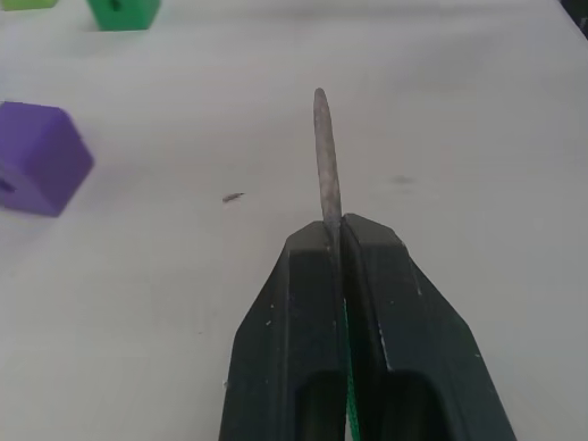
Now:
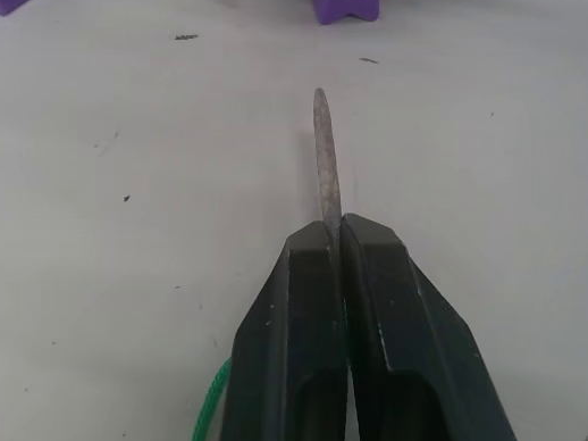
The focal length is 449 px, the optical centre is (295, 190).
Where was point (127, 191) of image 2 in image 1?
hidden
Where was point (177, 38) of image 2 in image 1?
[224, 200]
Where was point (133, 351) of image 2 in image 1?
out of view
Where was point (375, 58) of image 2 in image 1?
[406, 175]
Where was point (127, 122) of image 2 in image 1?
[212, 300]
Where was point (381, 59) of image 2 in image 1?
[412, 175]
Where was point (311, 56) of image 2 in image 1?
[350, 187]
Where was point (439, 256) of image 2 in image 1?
[539, 362]
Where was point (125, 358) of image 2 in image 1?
out of view
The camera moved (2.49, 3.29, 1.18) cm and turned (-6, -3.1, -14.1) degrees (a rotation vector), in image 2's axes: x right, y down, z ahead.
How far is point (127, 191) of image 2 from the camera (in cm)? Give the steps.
In image 1: hidden, so can't triangulate
Depth ≈ 11.5 cm
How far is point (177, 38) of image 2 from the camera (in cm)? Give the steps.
In image 1: (224, 200)
Lens distortion: small
Corrected for the turn = (224, 200) rotated by (6, 3.1, 14.1) degrees = (254, 139)
Parallax in y = 139 - 38 = 101 px
Pixels from centre = 139 - 190 = -51 px
Depth = (focal length * move down - pixels from centre * move ahead) / parallax = (449 * 3.29 - (-51) * 1.18) / 101 = (1477.21 - (-60.18)) / 101 = 1537.39 / 101 = 15.2 cm
